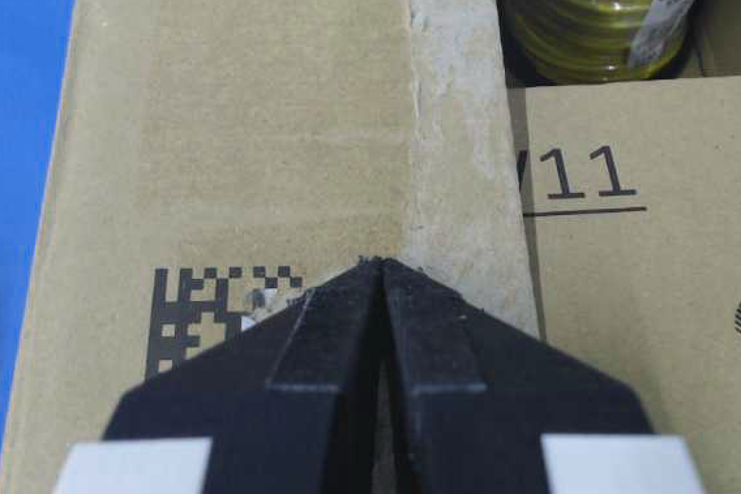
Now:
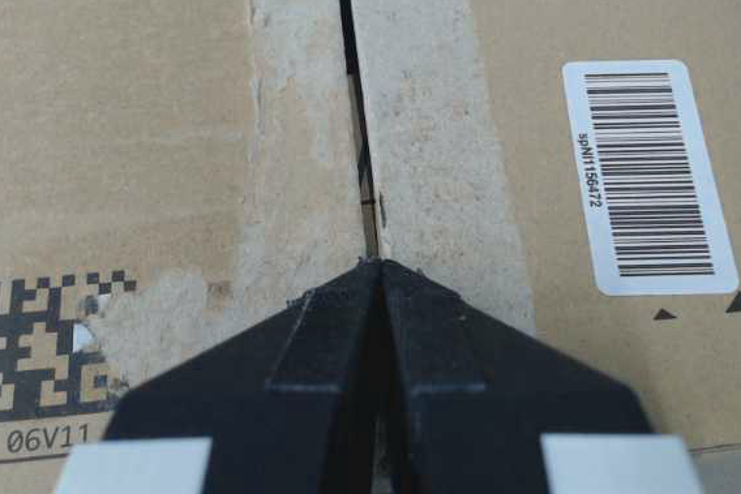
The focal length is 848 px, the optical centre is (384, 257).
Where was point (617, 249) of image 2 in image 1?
moved
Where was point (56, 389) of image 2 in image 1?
hidden
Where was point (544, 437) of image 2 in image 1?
on the gripper
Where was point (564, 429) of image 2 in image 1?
on the gripper
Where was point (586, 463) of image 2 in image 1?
on the gripper
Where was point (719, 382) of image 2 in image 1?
out of view
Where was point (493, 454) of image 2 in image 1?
on the gripper
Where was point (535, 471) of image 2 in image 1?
on the gripper
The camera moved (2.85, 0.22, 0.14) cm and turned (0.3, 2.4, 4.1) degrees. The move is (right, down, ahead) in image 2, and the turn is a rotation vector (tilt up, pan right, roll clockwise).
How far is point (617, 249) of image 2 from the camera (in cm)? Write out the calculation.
In image 1: it moved, so can't triangulate
Estimated depth ≈ 17.1 cm
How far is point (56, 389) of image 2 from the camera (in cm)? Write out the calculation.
In image 1: hidden, so can't triangulate
Estimated depth ≈ 16.2 cm
